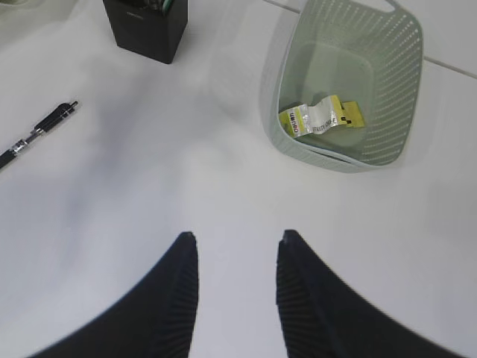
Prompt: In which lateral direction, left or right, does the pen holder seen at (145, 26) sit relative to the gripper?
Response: Left

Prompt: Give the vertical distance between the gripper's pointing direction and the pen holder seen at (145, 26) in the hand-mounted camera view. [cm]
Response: Up: 4.4 centimetres

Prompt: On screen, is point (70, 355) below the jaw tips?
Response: Yes

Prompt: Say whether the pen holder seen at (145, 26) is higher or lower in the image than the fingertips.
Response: Higher

